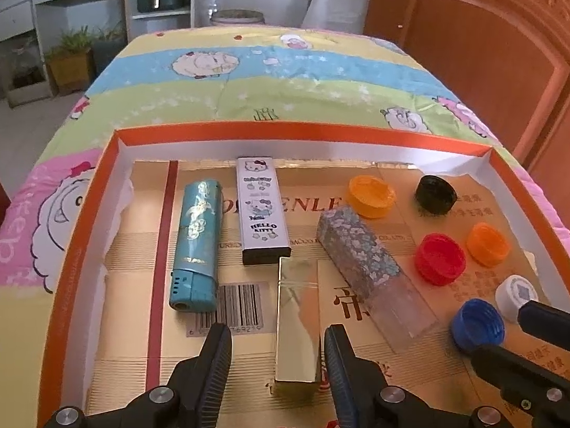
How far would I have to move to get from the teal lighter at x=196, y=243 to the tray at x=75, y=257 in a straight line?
Around 6.2 centimetres.
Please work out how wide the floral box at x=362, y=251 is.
Around 2.7 centimetres.
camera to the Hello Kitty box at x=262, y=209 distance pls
Around 17.8 centimetres.
